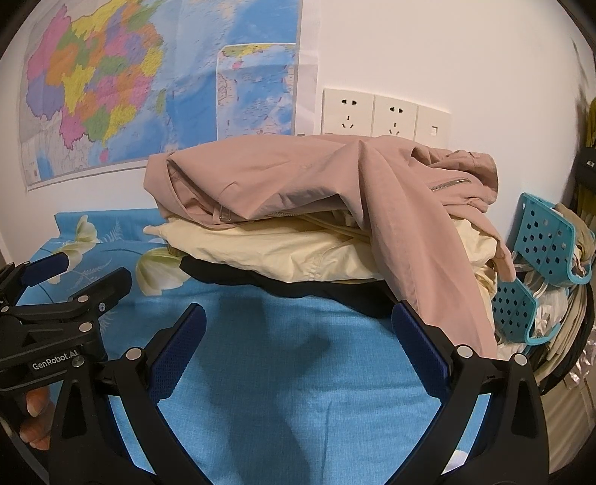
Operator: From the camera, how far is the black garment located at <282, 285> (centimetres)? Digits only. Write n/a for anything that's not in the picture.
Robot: 28.0
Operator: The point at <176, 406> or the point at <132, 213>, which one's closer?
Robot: point at <176, 406>
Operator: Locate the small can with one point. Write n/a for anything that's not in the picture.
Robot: n/a
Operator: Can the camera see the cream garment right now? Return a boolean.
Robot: True
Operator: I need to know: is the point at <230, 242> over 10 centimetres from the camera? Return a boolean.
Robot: True
